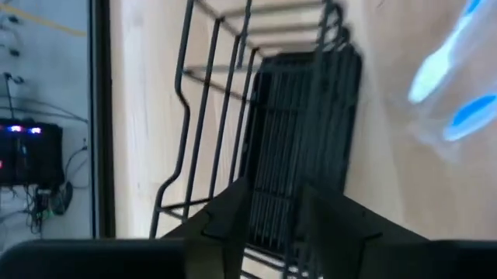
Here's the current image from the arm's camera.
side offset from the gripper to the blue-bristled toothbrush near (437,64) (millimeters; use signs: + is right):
+107
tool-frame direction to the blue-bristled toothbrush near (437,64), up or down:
up
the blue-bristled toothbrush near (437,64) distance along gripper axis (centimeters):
6.7
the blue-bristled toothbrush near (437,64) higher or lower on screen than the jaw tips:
higher
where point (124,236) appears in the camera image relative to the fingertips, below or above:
below
